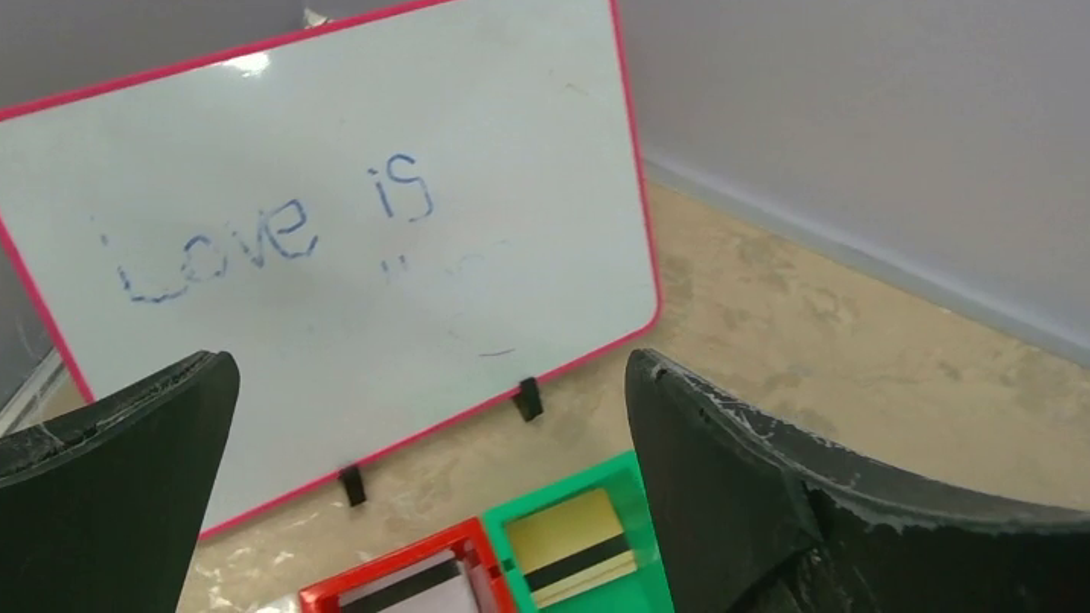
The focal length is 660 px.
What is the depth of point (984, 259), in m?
0.63
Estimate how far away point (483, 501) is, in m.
0.50
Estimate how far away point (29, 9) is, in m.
0.39
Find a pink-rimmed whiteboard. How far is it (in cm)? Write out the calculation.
Pixel: (325, 218)
Endpoints: (52, 338), (643, 179)
Size in the image = sqrt((643 - 52)^2 + (338 - 179)^2) = 612 px
Real size: about 41.7 cm
Depth = focal length * real size / size in the image = 660 * 41.7 / 612 = 45.0 cm
